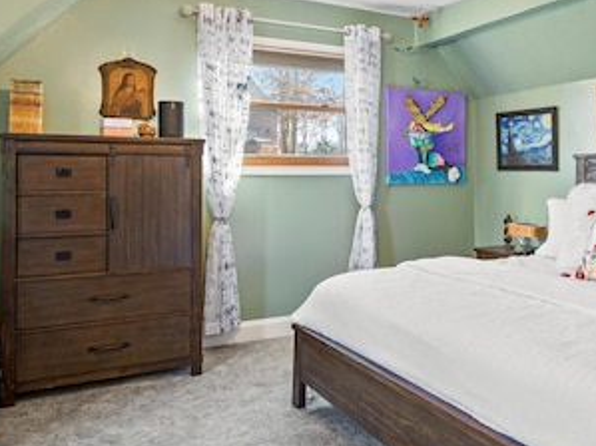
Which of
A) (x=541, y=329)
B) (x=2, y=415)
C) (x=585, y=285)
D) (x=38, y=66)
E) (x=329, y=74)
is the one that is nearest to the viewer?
(x=541, y=329)

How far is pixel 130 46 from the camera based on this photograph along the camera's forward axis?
4.07 metres

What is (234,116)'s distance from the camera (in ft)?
13.9

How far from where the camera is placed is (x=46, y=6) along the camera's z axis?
3.40 metres

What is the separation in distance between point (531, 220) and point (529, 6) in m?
1.67

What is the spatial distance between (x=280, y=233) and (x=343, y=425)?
6.12 ft

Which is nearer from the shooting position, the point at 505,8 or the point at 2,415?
the point at 2,415

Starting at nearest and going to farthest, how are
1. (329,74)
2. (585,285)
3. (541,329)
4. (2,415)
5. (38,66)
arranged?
1. (541,329)
2. (585,285)
3. (2,415)
4. (38,66)
5. (329,74)

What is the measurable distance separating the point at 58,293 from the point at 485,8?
328 centimetres

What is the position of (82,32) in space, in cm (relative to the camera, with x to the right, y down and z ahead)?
(-134, -122, 395)

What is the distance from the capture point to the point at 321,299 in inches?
117

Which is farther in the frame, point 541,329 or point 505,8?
point 505,8

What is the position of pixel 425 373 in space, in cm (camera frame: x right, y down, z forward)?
(47, 54, 218)

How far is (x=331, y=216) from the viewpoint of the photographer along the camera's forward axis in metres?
4.74

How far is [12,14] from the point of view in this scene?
10.5 ft

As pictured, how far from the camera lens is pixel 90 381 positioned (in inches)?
143

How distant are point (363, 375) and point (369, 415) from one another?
0.16 meters

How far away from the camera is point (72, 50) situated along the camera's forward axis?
3.93m

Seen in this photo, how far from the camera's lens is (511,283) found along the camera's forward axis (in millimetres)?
2645

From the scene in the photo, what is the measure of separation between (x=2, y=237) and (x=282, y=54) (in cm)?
229

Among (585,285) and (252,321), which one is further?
(252,321)

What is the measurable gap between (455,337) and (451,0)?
319cm

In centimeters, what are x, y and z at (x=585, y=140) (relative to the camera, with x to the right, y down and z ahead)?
(204, -59, 406)
